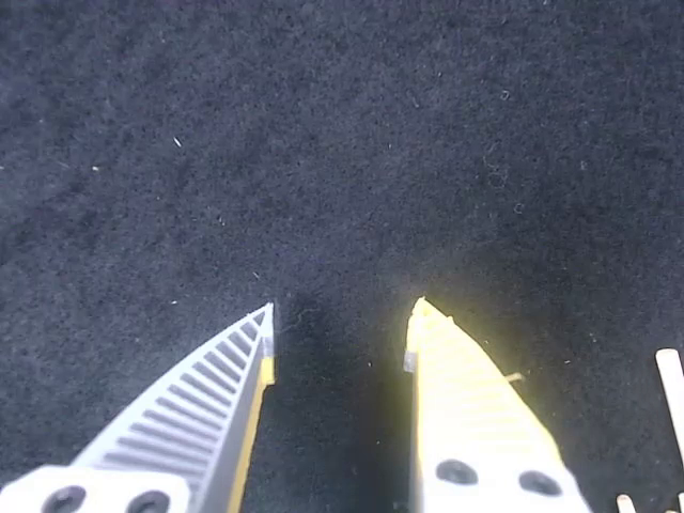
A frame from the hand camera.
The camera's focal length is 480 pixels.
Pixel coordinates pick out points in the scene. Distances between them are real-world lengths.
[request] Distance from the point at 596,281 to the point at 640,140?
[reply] 1.7 inches
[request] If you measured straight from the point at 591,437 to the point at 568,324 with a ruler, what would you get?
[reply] 1.4 inches
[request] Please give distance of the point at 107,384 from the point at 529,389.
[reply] 4.6 inches
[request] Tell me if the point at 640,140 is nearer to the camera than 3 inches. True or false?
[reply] false
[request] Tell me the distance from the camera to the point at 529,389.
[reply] 5.6 inches
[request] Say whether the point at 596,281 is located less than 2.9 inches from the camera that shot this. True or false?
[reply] false
